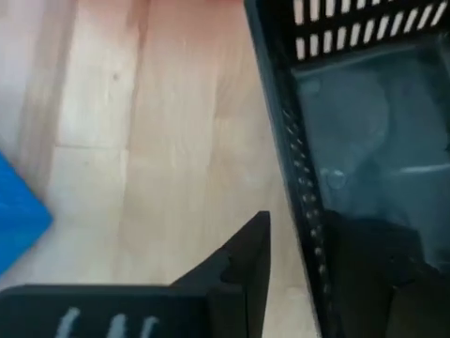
1. Which half of the frame is the worse place to drop a tool that must not touch the part of the black basket seen at (413,84), left or right?
right
2. Which image half, right or left, should the arm drop a lid in so it shares a side with the part of the blue basket seen at (7,217)?
left
3. To blur out the part of the black basket seen at (413,84) for privacy, which half of the image should I blur, right or left?
right
